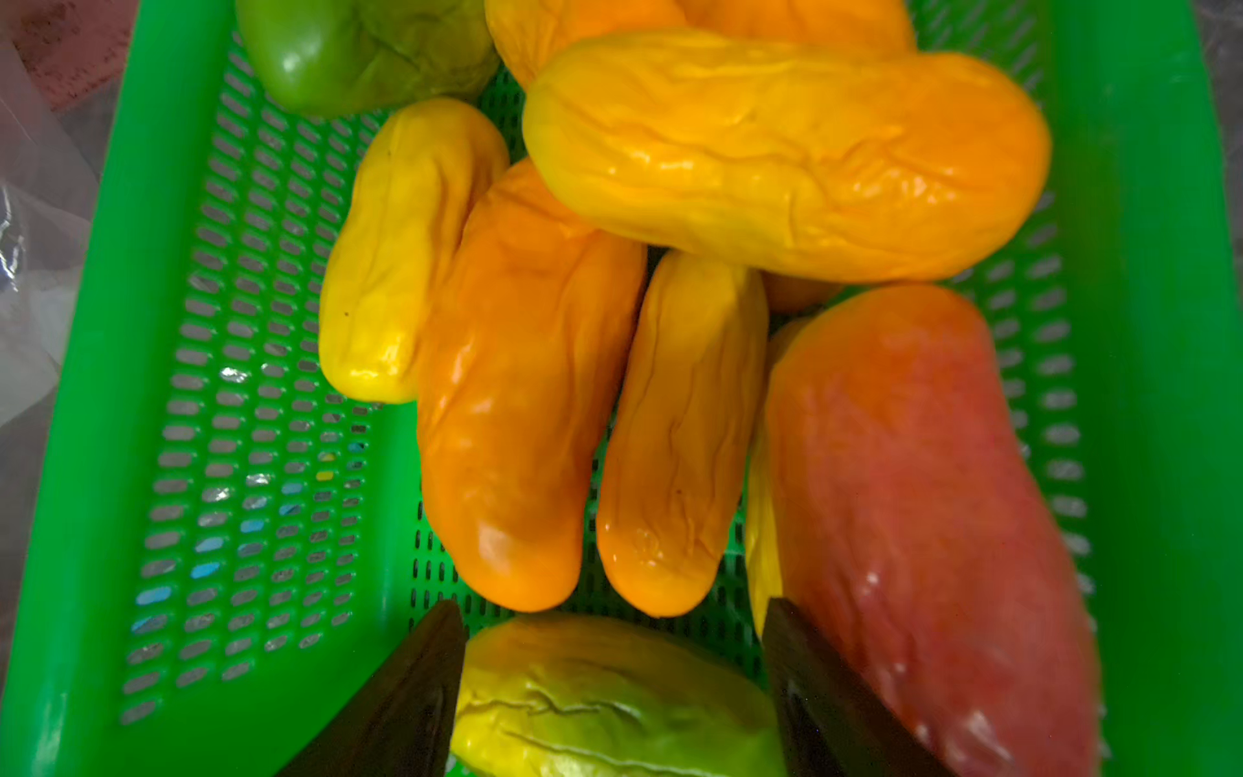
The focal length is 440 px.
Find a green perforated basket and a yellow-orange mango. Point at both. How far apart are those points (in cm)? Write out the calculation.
Green perforated basket: at (239, 562), depth ≈ 14.7 cm
Yellow-orange mango: at (528, 327), depth ≈ 13.2 cm
Gap in the image plane ≈ 12.3 cm
Depth gap = 14.7 - 13.2 = 1.5 cm
Distance = √(gap in the image plane² + depth gap²) = √(12.3² + 1.5²) = 12.4 cm
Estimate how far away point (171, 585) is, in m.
0.13
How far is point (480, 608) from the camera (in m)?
0.18
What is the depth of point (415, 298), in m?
0.16
